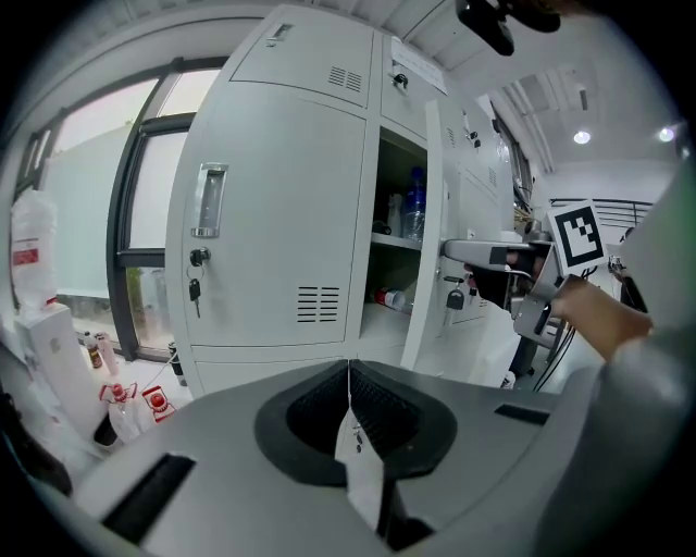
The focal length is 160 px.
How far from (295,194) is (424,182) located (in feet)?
1.299

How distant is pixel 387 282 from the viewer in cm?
65.2

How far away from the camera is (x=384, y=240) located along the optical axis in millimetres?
351

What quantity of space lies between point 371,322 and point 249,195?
1.179 feet

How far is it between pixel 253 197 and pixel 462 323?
0.593 metres

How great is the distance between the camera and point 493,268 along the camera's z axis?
150 millimetres

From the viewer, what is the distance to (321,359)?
0.278 metres

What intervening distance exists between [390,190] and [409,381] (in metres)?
0.670

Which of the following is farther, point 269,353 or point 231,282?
point 269,353

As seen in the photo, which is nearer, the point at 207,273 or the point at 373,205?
the point at 207,273

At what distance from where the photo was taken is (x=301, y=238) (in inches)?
9.21

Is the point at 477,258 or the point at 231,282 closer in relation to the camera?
the point at 477,258

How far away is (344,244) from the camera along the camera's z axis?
26.0cm

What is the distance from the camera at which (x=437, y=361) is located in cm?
41.6

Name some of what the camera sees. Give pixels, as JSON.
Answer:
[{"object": "white bag", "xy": [32, 256]}]

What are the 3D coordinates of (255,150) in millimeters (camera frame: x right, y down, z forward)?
(-134, -188, 183)

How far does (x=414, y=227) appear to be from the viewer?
0.428 metres

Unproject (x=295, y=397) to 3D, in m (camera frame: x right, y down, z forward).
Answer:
(-0.023, 0.051, 0.061)
